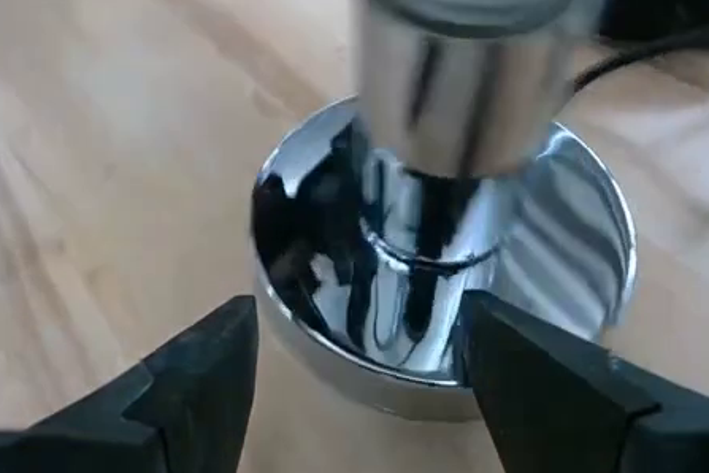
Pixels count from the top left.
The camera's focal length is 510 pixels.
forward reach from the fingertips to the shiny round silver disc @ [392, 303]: 7 millimetres.
